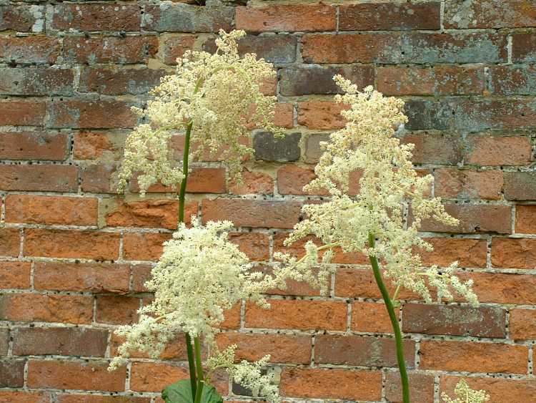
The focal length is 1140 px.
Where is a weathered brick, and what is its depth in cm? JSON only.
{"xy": [430, 80], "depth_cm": 245.7}
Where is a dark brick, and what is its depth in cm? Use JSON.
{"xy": [454, 320], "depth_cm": 241.3}
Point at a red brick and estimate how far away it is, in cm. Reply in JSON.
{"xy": [473, 357], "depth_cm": 240.3}
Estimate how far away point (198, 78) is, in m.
1.915
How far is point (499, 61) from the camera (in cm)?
244.1
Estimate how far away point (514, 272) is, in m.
2.407
